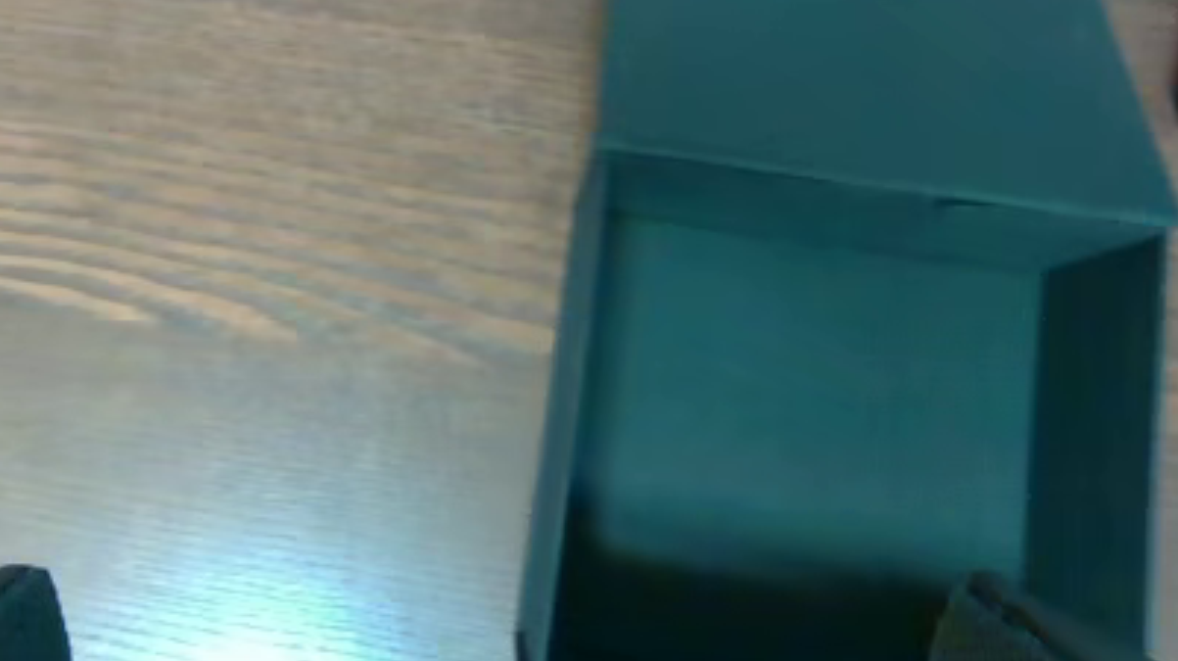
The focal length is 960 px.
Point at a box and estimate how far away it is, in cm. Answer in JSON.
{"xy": [853, 427], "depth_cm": 38.8}
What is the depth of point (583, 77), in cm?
41.1
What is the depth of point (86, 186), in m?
0.41
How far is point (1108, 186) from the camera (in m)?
0.33
